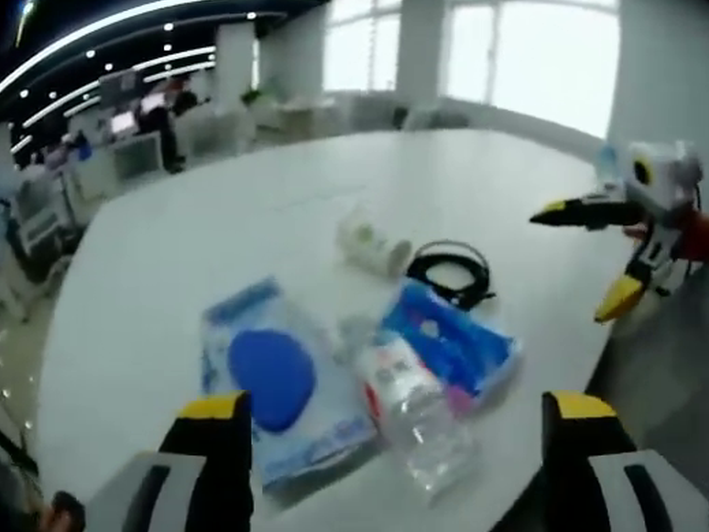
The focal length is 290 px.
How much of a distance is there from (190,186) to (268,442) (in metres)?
0.79

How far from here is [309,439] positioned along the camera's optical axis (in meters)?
0.19

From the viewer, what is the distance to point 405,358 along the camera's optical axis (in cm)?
20.4

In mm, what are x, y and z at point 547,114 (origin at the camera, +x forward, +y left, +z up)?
(1758, -1532, 1284)

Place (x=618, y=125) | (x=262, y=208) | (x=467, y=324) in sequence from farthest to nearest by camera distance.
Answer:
1. (x=618, y=125)
2. (x=262, y=208)
3. (x=467, y=324)

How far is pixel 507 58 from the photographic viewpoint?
70.89 inches

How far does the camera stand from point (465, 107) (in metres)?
2.37

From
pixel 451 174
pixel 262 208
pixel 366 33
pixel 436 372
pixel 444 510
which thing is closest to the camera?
pixel 444 510

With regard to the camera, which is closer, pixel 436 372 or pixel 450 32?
pixel 436 372

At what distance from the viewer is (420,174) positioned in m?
0.75

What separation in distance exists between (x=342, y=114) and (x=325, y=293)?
9.223ft

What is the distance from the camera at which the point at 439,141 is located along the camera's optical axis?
1194 mm

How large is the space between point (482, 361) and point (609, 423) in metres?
0.17

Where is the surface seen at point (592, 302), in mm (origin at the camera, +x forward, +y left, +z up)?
(308, -335, -52)

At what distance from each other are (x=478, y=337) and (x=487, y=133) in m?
1.85

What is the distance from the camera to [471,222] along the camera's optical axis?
506mm

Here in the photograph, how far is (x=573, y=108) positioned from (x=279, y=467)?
2.62m

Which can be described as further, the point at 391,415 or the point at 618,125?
the point at 618,125

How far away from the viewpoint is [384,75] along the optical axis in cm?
298.6

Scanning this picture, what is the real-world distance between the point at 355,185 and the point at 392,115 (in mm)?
2282

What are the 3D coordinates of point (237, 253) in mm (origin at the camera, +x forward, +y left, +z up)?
(429, 185, 20)

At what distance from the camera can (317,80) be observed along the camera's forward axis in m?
4.00
